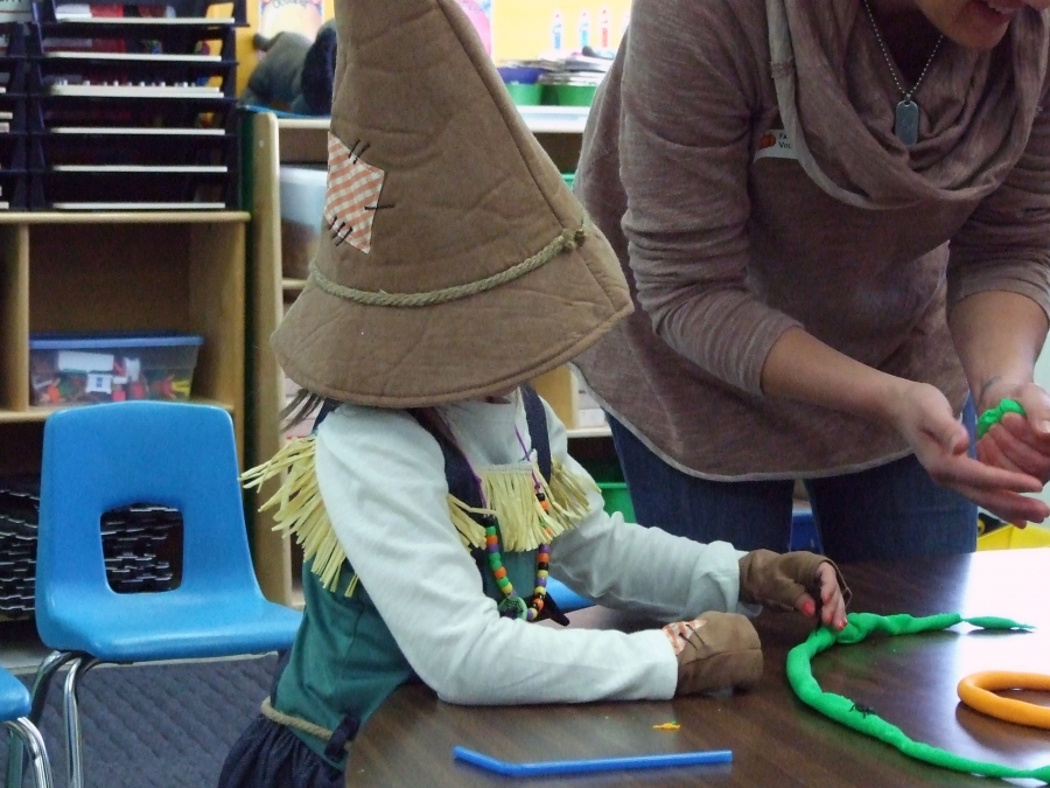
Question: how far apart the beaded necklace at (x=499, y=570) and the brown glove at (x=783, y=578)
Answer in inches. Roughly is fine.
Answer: 11 in.

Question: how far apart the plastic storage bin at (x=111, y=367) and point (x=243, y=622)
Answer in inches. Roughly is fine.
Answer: 45 in.

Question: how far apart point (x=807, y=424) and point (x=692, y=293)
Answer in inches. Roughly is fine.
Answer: 9 in.

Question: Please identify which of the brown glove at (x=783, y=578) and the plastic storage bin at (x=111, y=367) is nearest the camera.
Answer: The brown glove.

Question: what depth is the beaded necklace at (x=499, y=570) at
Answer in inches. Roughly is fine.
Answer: 85 in.

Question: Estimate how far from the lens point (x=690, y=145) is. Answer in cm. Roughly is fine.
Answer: 236 cm.

